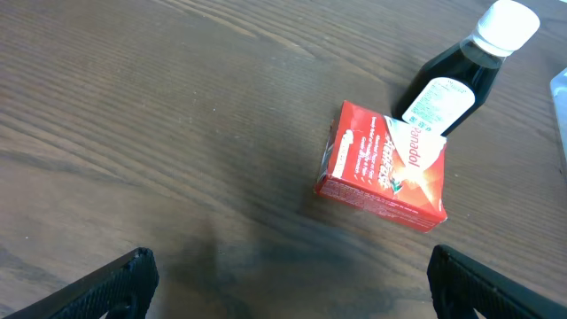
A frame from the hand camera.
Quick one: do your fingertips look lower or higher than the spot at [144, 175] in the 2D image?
lower
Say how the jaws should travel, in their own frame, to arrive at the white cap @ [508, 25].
right by 13.7 cm, up by 7.0 cm, forward by 12.2 cm
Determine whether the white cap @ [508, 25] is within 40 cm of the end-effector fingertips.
yes
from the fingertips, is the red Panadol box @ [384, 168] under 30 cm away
yes
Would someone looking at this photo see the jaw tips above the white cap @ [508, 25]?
no
